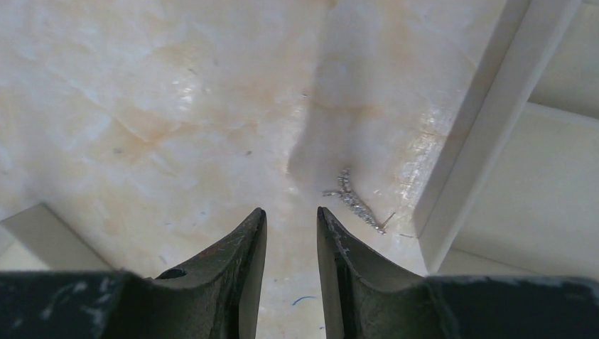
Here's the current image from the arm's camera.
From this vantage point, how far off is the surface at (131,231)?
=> It's roughly 22 cm from the lens.
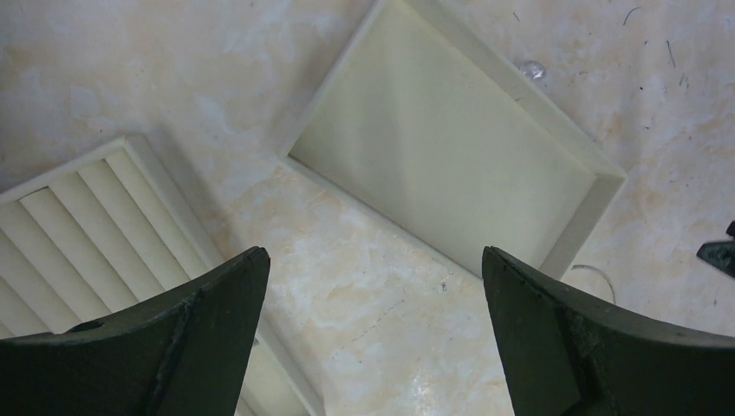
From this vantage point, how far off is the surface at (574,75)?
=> It's roughly 29 cm from the lens.
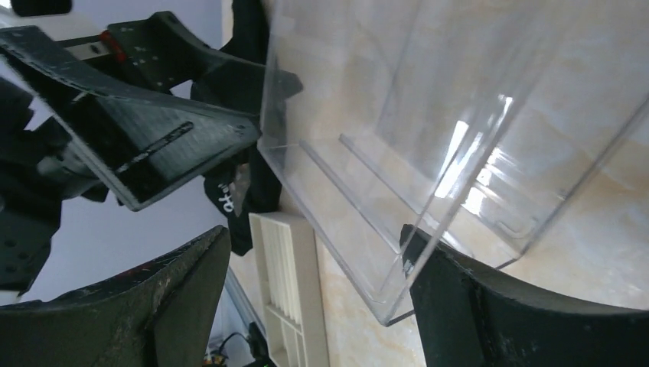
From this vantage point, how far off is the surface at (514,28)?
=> It's roughly 17 cm from the lens.
